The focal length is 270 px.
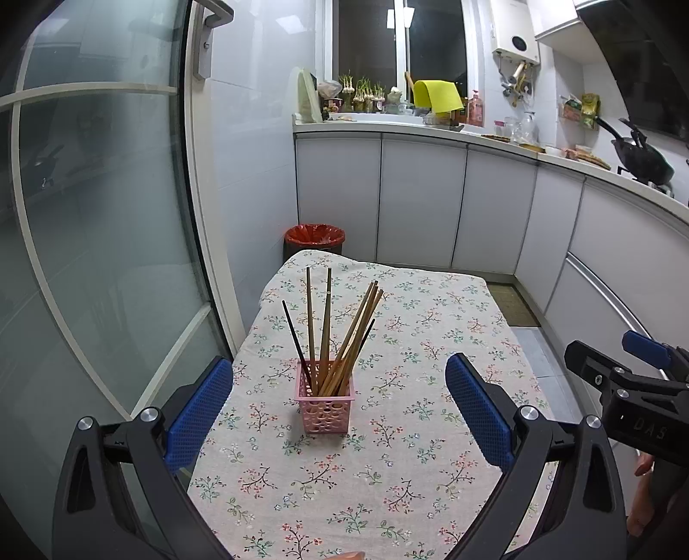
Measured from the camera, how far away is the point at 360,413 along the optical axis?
0.390 m

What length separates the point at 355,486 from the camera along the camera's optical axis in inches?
11.06

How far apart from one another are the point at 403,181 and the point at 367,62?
1.049 m

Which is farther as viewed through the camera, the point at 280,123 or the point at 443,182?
the point at 443,182

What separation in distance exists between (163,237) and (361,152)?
0.986m

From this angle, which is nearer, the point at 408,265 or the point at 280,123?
the point at 280,123

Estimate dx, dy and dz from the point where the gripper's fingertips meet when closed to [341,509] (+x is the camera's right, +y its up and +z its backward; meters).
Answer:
(0.002, -0.254, -0.119)

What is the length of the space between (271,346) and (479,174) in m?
1.128

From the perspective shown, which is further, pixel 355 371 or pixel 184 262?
pixel 355 371

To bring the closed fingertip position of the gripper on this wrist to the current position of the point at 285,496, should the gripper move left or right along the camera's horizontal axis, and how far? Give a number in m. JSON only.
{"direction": "left", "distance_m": 0.071}

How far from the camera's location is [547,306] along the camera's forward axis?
906 mm

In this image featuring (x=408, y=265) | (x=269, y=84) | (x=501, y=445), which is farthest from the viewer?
(x=408, y=265)

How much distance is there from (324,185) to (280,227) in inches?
12.28

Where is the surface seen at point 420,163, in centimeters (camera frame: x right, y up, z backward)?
(35.8, 53.8, -105.3)

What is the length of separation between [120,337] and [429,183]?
1209mm

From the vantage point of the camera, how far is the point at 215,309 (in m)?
0.433

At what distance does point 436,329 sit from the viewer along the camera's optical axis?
560 millimetres

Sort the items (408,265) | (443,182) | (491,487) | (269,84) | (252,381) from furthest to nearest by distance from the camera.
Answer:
(408,265) → (443,182) → (269,84) → (252,381) → (491,487)

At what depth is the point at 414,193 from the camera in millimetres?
1129

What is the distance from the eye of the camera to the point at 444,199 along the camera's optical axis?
111.8 centimetres

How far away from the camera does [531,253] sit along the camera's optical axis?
1.063 meters

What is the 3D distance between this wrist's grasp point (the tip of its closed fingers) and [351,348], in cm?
21.8

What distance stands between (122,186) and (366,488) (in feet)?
1.583

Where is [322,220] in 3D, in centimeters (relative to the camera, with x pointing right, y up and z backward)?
(-8.2, 31.3, -126.4)

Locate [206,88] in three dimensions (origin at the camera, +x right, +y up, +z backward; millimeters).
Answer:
(-211, 311, -296)

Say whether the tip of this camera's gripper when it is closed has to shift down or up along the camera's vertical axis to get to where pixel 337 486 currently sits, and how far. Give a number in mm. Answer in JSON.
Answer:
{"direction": "down", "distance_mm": 235}

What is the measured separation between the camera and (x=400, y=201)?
1.160 m
